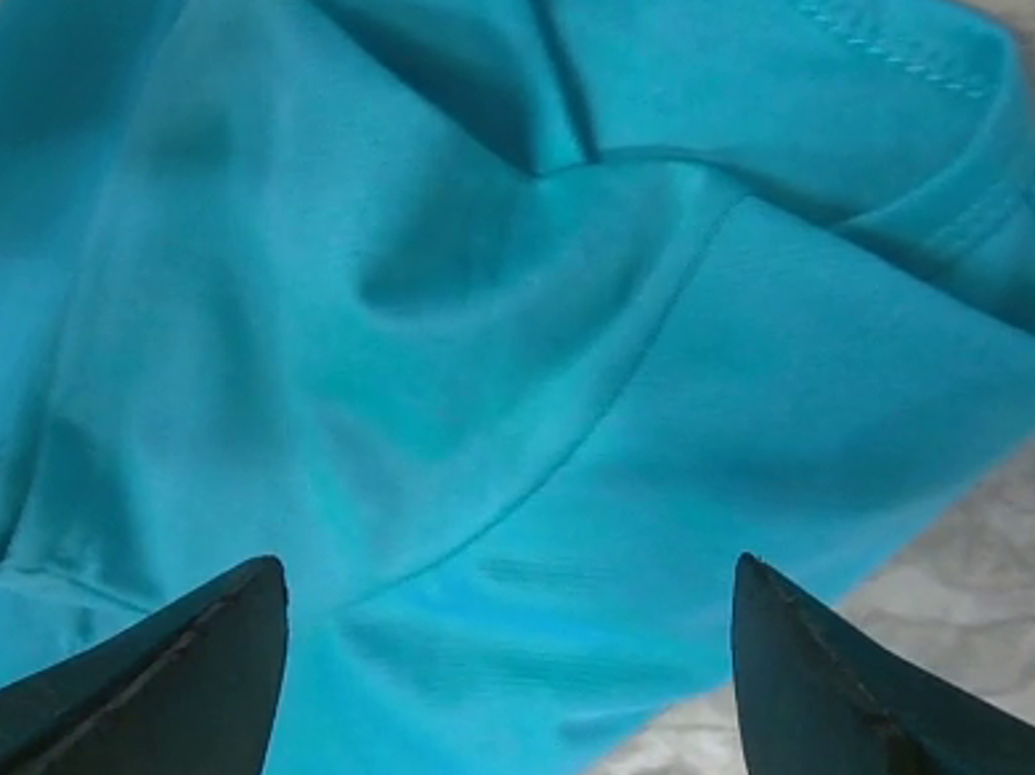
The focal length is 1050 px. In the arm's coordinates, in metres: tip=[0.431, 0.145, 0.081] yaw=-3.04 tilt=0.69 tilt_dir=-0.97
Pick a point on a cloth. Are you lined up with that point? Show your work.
Cloth: pixel (375, 226)
Going straight down, the gripper lands at: (610, 487)
Error right in the picture: about -0.040 m
Error up in the picture: about 0.046 m
Picture right, in the arm's axes = (cos(yaw), sin(yaw)) = (cos(-3.04), sin(-3.04)) = (-0.995, -0.101)
Picture up, in the arm's axes = (-sin(yaw), cos(yaw)) = (0.101, -0.995)
Move = error right * picture right + error up * picture up = -0.040 * (-0.995, -0.101) + 0.046 * (0.101, -0.995) = (0.044, -0.042) m
New position = tip + move = (0.431, 0.145) + (0.044, -0.042) = (0.475, 0.103) m
Length of the move = sqrt(0.044^2 + (-0.042)^2) = 0.061 m
Lined up (within 0.02 m)? 0.061 >= 0.02, so no
